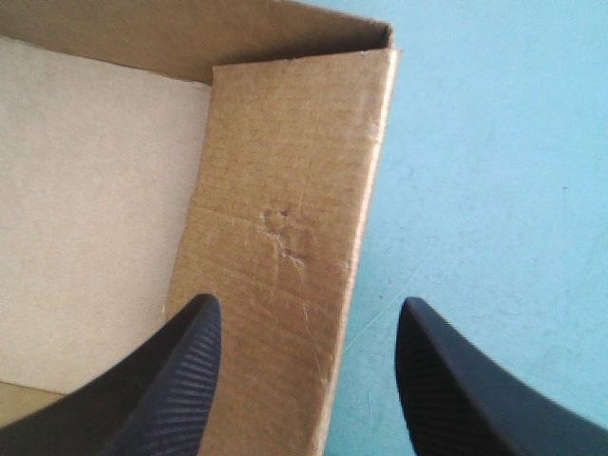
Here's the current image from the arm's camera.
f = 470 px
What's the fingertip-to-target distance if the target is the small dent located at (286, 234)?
6.2 centimetres

